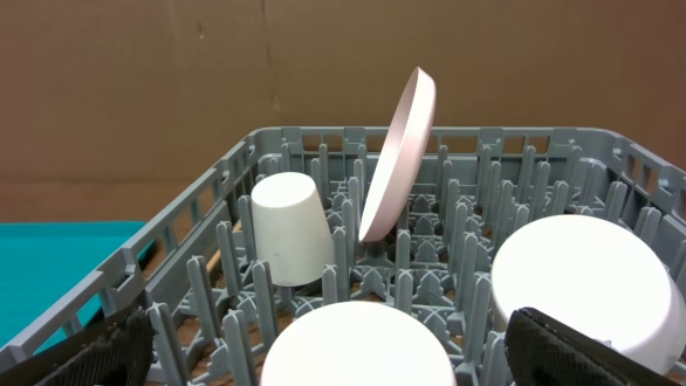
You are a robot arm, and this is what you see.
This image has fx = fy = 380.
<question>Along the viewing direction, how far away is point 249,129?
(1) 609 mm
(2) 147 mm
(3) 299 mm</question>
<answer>1</answer>
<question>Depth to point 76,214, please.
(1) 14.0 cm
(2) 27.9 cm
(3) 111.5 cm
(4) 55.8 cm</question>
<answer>4</answer>
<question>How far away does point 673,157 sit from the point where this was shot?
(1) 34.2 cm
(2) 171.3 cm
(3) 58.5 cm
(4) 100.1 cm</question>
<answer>3</answer>
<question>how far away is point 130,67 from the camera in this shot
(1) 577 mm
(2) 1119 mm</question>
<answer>1</answer>
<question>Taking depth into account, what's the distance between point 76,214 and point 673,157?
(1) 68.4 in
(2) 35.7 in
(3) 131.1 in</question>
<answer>2</answer>
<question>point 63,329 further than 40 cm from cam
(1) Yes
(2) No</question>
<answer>2</answer>
